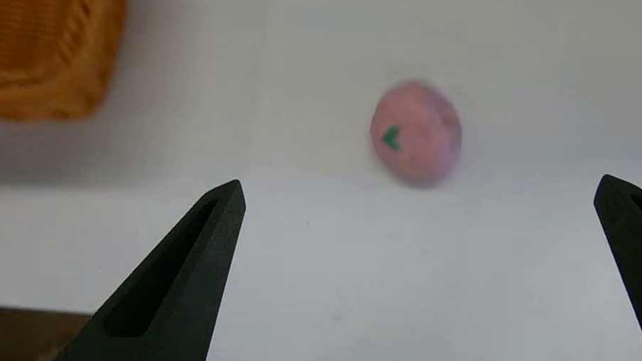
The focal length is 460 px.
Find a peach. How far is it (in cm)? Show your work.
Pixel: (416, 131)
Edge pixels: (381, 98), (453, 169)
Span in the image = √((453 − 381)² + (169 − 98)²) = 101 px
Actual span ≈ 7.9 cm
Distance = focal length × actual span / span in the image = 460 × 7.9 / 101 = 36.0 cm
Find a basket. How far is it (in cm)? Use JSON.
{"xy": [18, 31], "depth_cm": 38.6}
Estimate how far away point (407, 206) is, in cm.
35.9
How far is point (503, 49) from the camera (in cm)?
41.3
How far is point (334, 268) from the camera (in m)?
0.340
